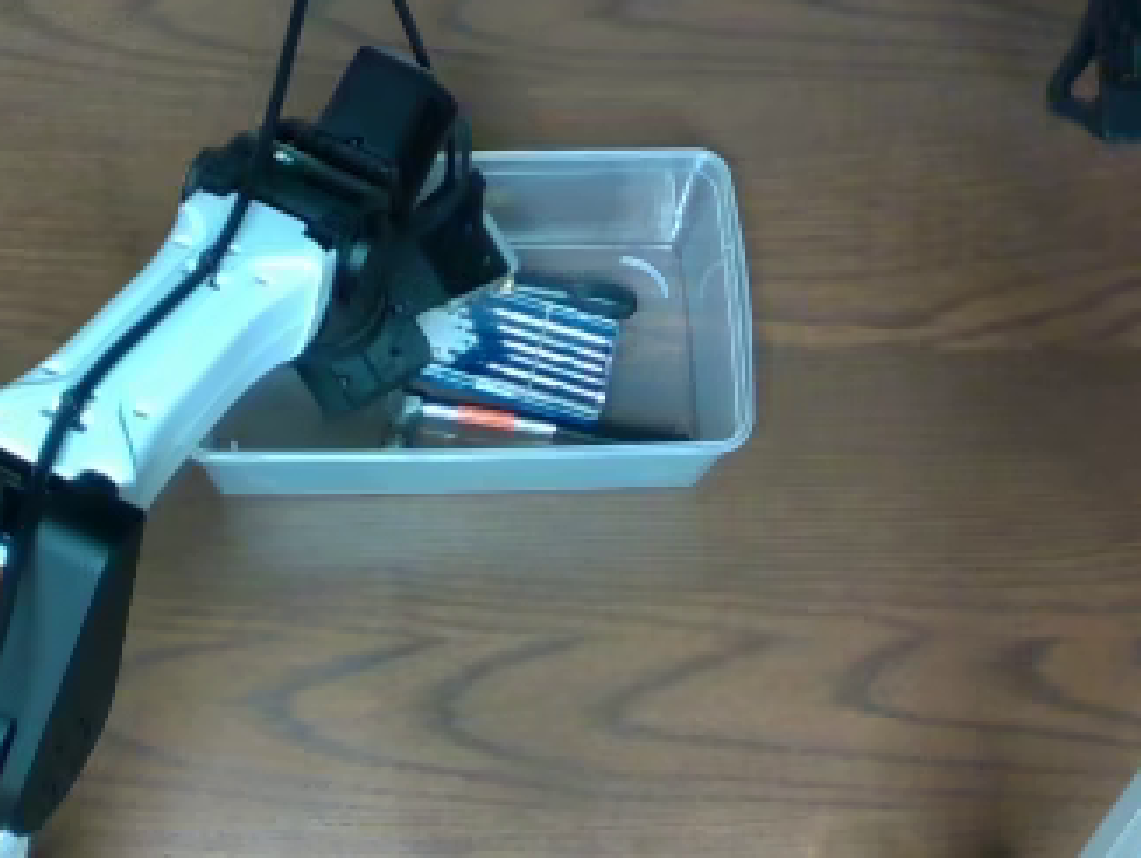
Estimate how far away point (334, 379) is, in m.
0.823
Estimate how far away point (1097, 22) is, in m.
0.687
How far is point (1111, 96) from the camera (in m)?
0.686
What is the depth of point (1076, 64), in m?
0.730
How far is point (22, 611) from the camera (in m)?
0.487
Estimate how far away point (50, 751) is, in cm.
51.3
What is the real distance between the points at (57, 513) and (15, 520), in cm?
3.8
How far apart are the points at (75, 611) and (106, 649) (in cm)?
4.4
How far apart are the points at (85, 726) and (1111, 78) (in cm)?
50.3
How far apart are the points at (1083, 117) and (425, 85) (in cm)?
29.7
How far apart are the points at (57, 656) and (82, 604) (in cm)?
1.9
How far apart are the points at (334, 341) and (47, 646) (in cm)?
31.6
